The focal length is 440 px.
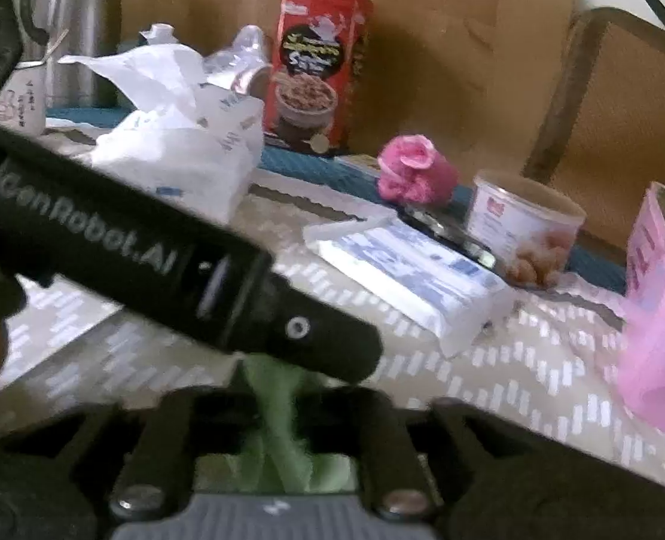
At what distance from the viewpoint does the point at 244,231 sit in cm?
27.4

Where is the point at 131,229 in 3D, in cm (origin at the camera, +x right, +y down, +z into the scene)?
(-3.4, -0.7, 7.0)

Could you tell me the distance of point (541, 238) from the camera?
0.860 ft

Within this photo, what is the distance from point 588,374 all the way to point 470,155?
38.4 centimetres

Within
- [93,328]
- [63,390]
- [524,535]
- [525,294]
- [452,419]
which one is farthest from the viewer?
[525,294]

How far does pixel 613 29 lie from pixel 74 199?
1.791 feet

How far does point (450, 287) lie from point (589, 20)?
1.332 ft

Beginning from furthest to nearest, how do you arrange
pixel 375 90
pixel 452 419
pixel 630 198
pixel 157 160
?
pixel 375 90
pixel 630 198
pixel 157 160
pixel 452 419

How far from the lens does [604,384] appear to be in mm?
186

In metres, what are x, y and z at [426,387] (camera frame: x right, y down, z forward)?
(0.040, 0.049, 0.181)

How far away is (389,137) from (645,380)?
0.44 meters

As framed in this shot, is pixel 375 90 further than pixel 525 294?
Yes

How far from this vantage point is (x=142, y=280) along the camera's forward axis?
7.2cm

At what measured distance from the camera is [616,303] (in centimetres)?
27.8

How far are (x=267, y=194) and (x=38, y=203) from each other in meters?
0.28

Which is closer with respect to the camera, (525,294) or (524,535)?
(524,535)

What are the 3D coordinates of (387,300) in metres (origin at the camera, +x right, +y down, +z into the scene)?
(0.028, 0.016, 0.230)

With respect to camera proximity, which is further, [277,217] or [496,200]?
[277,217]

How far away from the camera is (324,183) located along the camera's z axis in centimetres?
38.3

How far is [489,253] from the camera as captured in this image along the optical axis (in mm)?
256

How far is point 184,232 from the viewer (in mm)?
73

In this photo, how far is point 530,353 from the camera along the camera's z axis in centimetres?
21.1

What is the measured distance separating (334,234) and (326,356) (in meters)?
0.17
